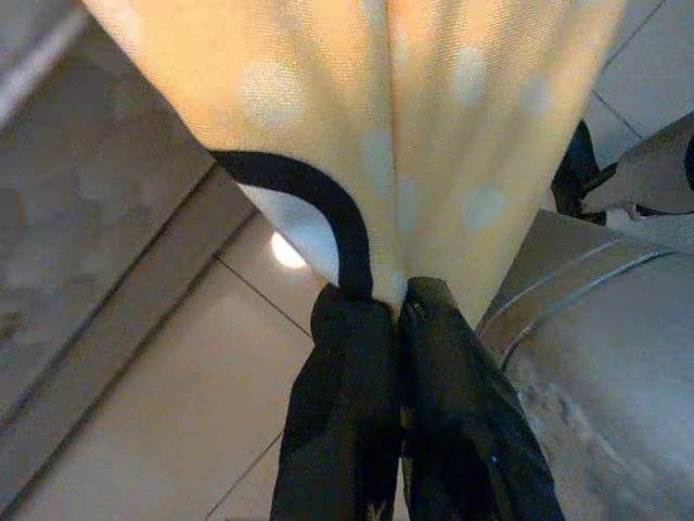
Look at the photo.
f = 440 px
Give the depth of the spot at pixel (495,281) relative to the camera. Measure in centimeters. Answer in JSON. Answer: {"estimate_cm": 12.9}
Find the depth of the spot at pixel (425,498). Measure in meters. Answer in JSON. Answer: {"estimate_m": 0.063}
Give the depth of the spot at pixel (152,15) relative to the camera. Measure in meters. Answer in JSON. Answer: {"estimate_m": 0.071}
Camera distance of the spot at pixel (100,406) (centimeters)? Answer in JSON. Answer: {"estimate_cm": 67.7}
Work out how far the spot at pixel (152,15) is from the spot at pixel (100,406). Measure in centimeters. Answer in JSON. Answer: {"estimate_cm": 74.8}
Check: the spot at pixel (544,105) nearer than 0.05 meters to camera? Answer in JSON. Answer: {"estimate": false}
